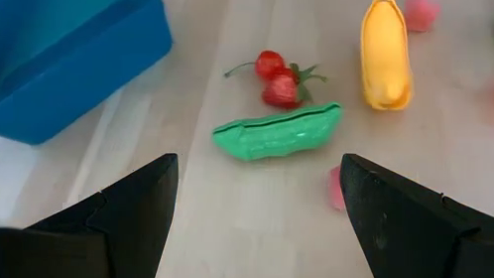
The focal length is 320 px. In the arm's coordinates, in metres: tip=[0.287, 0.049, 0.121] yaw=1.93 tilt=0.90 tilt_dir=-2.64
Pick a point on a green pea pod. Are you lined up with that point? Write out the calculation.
Green pea pod: pixel (276, 135)
Spot straight below the gripper: (280, 235)
Offset right in the image: about 0.003 m
Offset up in the image: about 0.062 m
Image right, in the arm's axes = (cos(yaw), sin(yaw)) = (cos(1.93), sin(1.93)) = (-0.352, 0.936)
Image up, in the arm's axes = (-sin(yaw), cos(yaw)) = (-0.936, -0.352)
Move = offset right * image right + offset up * image up = 0.003 * (-0.352, 0.936) + 0.062 * (-0.936, -0.352) = (-0.059, -0.019) m
Target = tip + move = (0.287, 0.049) + (-0.059, -0.019) = (0.228, 0.030) m
Length of the move = sqrt((-0.059)^2 + (-0.019)^2) = 0.062 m
Lined up (within 0.02 m)? 0.062 >= 0.02, so no
